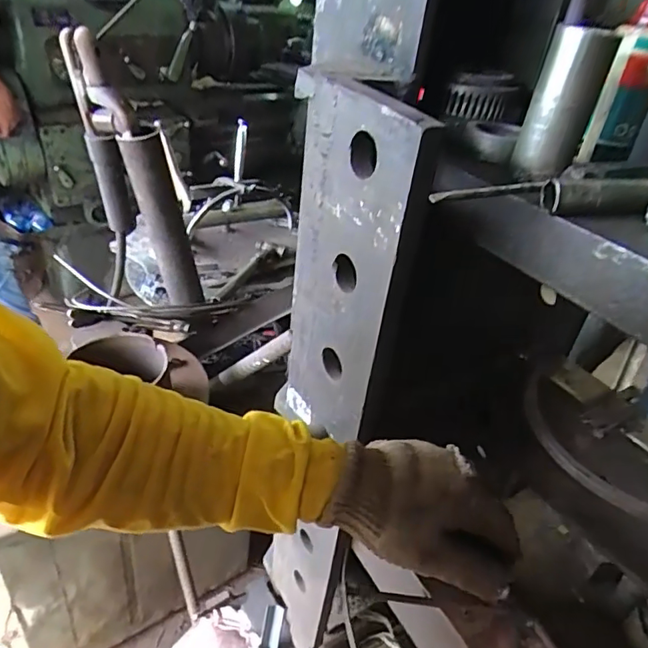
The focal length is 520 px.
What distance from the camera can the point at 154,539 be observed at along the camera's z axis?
1.03 metres

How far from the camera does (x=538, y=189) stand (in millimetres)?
342

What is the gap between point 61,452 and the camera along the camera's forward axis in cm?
30.1

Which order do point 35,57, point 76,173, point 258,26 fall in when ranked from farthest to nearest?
point 258,26 > point 76,173 > point 35,57

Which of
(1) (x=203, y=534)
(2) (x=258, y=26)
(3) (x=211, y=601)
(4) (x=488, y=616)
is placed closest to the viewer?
(4) (x=488, y=616)

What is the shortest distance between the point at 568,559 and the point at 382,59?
1507mm

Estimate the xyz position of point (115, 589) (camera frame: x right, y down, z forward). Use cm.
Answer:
(-41.8, 53.0, 103.0)

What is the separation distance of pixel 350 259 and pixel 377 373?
0.845ft

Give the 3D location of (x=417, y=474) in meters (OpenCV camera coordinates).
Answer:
(0.065, 0.106, 0.362)

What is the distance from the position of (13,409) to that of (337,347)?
0.832 ft

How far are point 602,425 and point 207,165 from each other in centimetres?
201.4

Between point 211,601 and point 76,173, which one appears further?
point 76,173

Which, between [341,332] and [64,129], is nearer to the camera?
[341,332]

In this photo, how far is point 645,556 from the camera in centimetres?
53.9

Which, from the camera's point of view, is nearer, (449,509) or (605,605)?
(449,509)

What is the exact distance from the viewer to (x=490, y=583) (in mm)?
343

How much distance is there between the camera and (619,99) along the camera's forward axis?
1.263 ft

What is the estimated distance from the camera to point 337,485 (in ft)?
1.14

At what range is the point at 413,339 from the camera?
0.58 m

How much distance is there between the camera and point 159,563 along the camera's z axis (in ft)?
3.58

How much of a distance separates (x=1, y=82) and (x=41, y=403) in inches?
68.61

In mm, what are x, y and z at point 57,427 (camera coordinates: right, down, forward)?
(-155, 60, 299)

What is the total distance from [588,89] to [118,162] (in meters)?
0.51
